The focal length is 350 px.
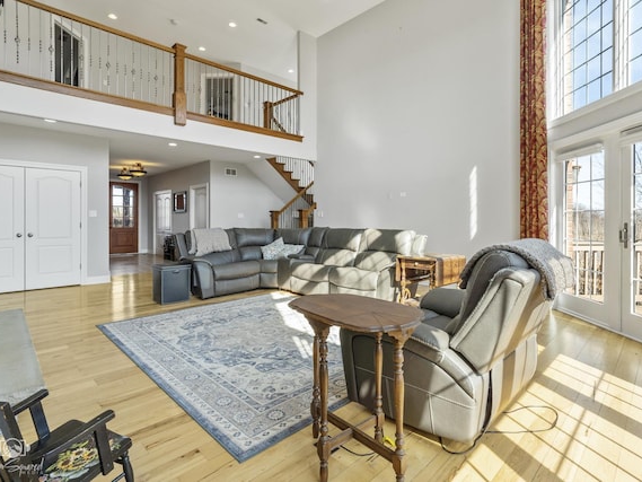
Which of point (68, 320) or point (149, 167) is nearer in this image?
point (68, 320)

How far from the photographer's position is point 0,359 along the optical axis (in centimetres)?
292

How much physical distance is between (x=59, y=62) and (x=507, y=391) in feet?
29.8

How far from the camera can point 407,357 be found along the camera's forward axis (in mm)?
1767

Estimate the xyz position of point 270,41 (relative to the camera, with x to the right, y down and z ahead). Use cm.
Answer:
(-116, -458, 812)

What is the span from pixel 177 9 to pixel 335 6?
10.2 ft

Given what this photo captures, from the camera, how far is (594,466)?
5.27 ft

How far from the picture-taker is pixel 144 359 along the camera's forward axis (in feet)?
9.46

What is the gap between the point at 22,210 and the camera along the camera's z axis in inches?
223

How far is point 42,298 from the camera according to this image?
5.15 meters

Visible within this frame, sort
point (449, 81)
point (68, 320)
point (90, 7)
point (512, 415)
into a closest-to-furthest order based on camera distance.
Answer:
point (512, 415), point (68, 320), point (449, 81), point (90, 7)

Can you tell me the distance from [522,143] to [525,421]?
12.3 feet

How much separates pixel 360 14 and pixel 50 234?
689 centimetres

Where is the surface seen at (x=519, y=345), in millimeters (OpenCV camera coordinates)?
(1175, 620, 2063)

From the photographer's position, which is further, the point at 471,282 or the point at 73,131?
the point at 73,131

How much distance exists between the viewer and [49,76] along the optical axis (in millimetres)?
6532

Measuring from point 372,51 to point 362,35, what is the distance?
485 mm

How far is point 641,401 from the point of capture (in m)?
2.18

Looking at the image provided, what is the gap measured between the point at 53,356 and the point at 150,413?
1.51m

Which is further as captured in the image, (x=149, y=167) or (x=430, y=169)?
(x=149, y=167)

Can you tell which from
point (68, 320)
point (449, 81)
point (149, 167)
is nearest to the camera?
point (68, 320)

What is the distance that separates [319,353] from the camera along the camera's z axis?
59.7 inches

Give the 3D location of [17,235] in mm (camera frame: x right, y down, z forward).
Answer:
(-4747, -90, 5630)
